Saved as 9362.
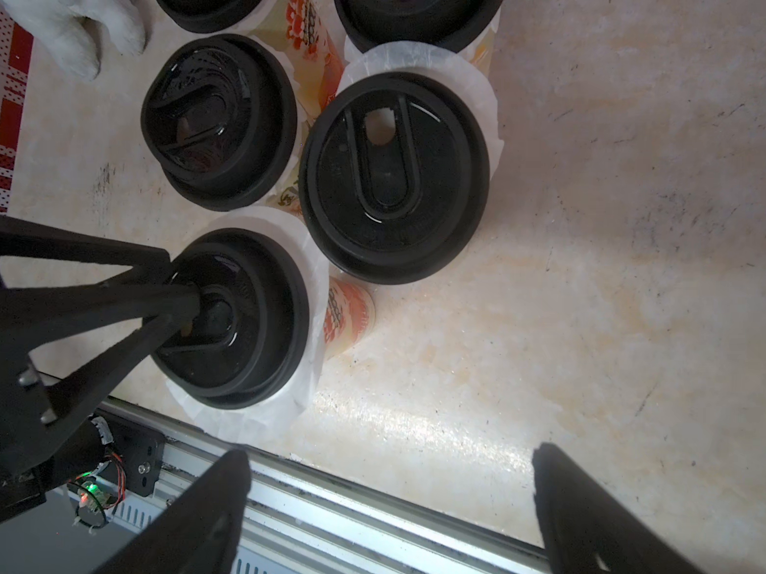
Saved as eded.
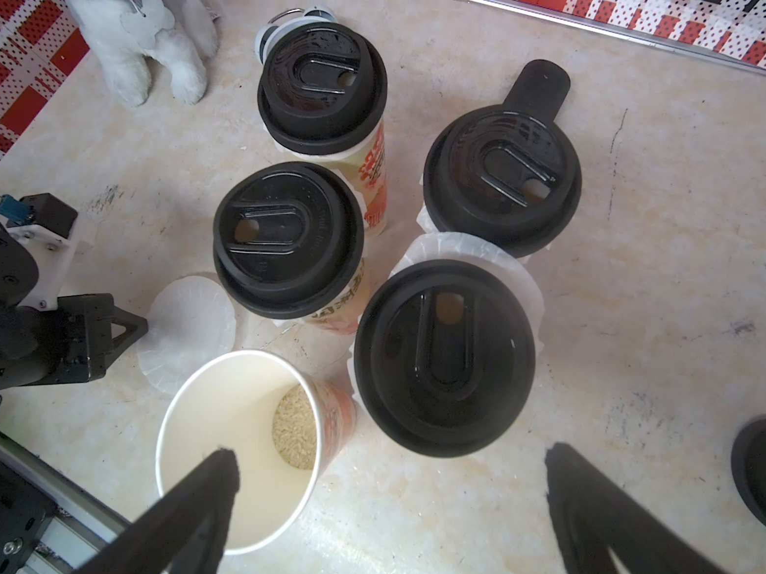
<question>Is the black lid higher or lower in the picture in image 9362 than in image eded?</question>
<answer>higher</answer>
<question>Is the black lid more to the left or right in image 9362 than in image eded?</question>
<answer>left</answer>
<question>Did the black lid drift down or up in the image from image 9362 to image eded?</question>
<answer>down</answer>
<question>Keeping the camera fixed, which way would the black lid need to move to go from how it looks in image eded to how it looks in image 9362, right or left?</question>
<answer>left</answer>
